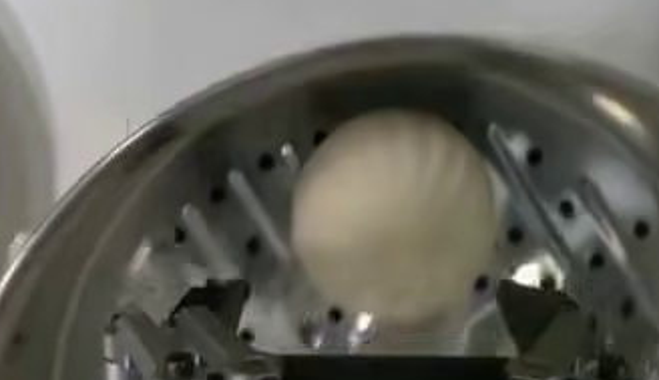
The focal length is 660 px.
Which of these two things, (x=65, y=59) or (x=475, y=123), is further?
(x=65, y=59)

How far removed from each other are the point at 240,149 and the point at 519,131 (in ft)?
0.37

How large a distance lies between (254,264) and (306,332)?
3.5cm

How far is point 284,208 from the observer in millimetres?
269

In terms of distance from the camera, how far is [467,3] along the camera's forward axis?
0.40 meters

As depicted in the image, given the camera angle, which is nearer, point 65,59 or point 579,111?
point 579,111

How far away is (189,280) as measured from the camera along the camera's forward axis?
0.27 metres

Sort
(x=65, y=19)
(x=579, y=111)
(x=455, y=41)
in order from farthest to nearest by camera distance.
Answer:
(x=65, y=19)
(x=579, y=111)
(x=455, y=41)

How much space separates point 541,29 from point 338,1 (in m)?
0.13

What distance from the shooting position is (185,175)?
26.2cm

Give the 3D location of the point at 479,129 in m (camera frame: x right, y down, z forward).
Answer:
(0.061, -0.025, 0.265)

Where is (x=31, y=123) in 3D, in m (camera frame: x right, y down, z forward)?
(-0.183, -0.041, 0.403)

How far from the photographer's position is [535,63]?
202mm

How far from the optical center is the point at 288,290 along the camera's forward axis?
0.895 feet

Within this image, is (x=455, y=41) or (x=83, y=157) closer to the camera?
(x=455, y=41)

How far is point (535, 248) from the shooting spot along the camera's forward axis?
0.27m

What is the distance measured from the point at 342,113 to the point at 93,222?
0.10m

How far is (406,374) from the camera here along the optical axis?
163 millimetres

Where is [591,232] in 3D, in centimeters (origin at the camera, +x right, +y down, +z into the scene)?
(10.8, 1.7, 26.9)

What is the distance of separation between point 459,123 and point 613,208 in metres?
0.07

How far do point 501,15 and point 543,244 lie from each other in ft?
0.61

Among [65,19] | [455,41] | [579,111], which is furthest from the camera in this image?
[65,19]

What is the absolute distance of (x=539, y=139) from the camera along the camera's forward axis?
265 mm
